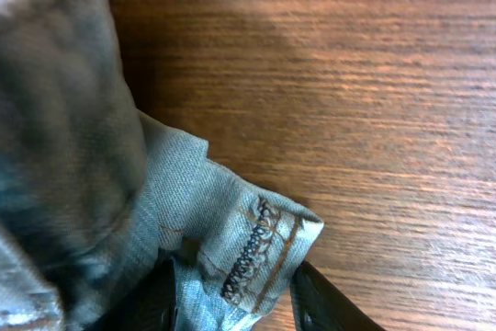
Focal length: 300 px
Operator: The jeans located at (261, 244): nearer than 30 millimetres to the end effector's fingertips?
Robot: yes
